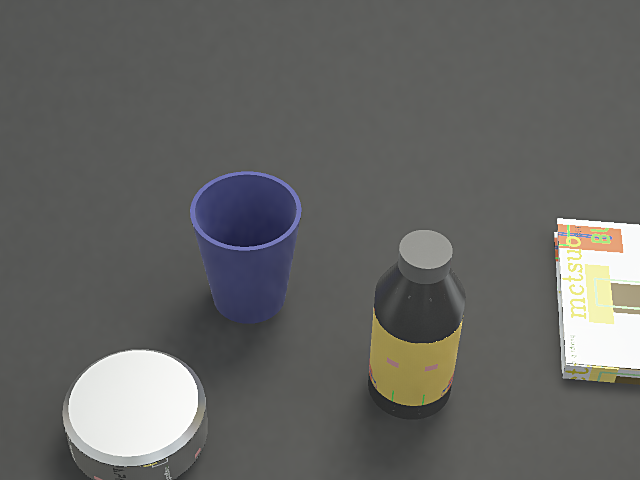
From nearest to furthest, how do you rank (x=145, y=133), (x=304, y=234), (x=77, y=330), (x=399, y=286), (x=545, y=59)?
(x=399, y=286) < (x=77, y=330) < (x=304, y=234) < (x=145, y=133) < (x=545, y=59)

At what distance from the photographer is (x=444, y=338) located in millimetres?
688

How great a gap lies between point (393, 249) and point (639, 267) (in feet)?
0.559

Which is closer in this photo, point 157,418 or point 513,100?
point 157,418

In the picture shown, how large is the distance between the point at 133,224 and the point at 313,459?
0.236 metres

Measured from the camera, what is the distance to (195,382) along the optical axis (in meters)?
0.715

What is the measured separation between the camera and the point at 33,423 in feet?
2.408

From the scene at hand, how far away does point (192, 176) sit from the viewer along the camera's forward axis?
88.8cm

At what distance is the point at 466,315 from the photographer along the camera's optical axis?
31.49 inches

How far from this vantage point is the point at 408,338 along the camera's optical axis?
0.683m

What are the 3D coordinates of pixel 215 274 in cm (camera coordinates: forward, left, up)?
(75.7, 6.7, -2.2)

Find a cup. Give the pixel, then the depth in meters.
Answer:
(247, 223), 0.795 meters

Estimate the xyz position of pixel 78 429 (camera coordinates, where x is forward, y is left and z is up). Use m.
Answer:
(0.690, 0.141, -0.111)

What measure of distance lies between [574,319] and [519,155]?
177 millimetres

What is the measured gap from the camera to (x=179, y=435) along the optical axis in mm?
688

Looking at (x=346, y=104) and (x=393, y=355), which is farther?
(x=346, y=104)

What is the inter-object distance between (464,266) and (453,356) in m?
0.130

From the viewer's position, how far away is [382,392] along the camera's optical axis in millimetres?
733
